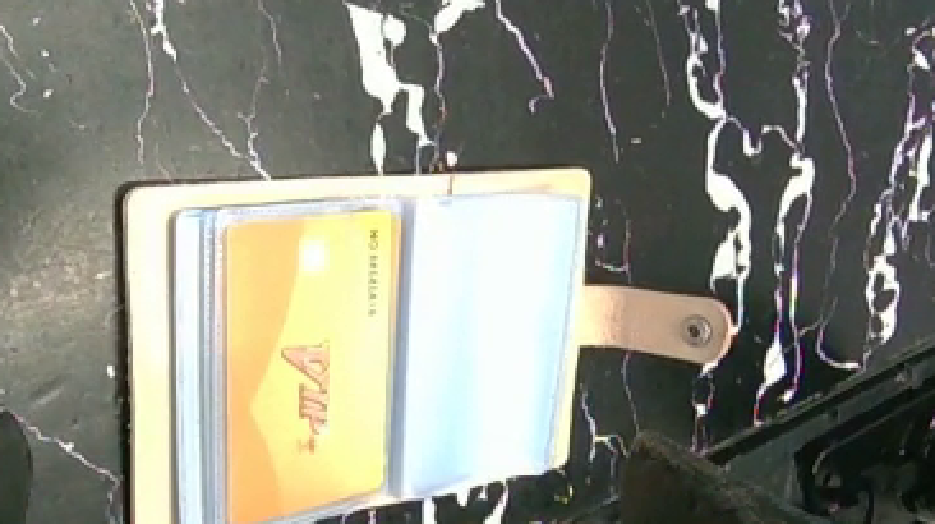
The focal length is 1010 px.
**If you numbered the orange card @ <307, 366> and the blue-grey card @ <486, 336> from left to right, which would get number 1: the orange card @ <307, 366> or the blue-grey card @ <486, 336>?**
The orange card.

**Which side, left or right, should the arm veer to deliberately nudge the card holder @ <159, 366>?**
Left.

**For someone facing the camera, would it be right to tell them the orange card @ <307, 366> is on their left compared to the blue-grey card @ <486, 336>?**
No.

**What sign is the card holder @ <159, 366>'s horizontal offset from centre if leftward counts as positive, negative or positive?**
Positive.

